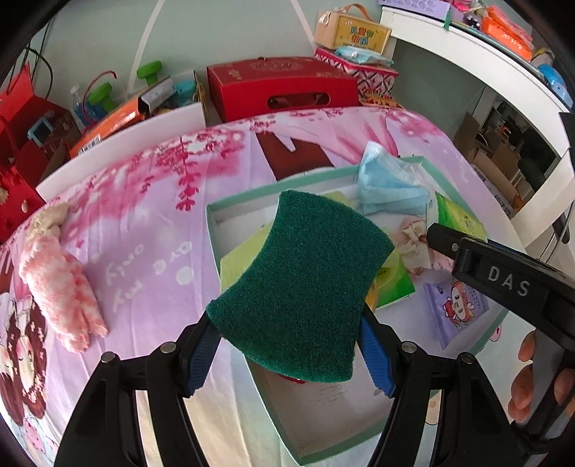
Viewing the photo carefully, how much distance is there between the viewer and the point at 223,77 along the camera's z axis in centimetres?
35.2

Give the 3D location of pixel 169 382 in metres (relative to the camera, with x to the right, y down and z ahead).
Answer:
(-0.038, 0.044, 0.054)

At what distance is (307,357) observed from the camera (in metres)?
0.09

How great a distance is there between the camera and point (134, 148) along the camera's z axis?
289 mm

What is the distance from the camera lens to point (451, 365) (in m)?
0.06

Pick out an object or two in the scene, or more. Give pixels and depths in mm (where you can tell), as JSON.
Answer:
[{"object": "shallow mint-rimmed box", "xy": [229, 205], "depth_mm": 204}, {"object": "red gift box", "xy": [283, 86], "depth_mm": 369}, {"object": "pink plush toy", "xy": [60, 280]}, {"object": "green scouring sponge", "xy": [302, 284], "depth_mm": 102}]

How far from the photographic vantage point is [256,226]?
21.3 cm

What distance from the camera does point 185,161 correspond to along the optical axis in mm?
264

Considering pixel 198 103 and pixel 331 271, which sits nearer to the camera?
pixel 331 271

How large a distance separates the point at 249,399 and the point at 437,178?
1.088ft

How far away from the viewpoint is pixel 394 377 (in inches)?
2.42

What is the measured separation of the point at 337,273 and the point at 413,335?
4.93 inches

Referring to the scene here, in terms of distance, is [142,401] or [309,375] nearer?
[309,375]

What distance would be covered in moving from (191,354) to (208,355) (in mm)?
16

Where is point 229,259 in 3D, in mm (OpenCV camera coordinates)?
(-35, 8, 133)

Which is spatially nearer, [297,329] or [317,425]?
[297,329]

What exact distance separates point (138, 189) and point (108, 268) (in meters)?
0.11

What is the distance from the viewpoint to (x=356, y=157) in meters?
0.28
